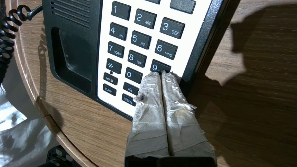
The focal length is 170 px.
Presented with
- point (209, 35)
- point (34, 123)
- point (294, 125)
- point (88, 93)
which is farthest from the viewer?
point (34, 123)

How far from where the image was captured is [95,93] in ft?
0.526

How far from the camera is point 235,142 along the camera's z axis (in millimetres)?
146

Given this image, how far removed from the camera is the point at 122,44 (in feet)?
0.414

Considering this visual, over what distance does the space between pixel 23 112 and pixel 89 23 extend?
0.509m

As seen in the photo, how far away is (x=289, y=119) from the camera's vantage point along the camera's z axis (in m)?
0.123

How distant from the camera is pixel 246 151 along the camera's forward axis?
144mm

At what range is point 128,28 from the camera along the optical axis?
0.120 m

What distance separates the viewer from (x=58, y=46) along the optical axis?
15.9 centimetres

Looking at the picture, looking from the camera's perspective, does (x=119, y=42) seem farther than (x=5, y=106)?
No

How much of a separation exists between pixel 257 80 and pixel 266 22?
41 millimetres

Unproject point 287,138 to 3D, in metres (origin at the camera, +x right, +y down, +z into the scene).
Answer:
(0.107, 0.042, 0.127)

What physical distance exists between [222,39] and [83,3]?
0.108m

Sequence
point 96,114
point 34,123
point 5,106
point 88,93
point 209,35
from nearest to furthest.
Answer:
point 209,35 → point 88,93 → point 96,114 → point 5,106 → point 34,123

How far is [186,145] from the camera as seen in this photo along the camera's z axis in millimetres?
75

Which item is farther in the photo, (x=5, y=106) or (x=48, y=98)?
(x=5, y=106)

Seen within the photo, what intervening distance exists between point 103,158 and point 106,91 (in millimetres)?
131

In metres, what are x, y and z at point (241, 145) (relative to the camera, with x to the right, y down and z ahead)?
(0.082, 0.055, 0.145)

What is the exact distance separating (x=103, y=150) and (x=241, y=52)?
0.203 m

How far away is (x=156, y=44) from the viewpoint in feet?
0.381

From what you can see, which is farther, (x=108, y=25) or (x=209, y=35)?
(x=108, y=25)

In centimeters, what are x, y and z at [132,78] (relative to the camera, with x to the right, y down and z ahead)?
(-1.3, -0.4, 13.4)

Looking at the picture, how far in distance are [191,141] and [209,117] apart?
0.268 ft
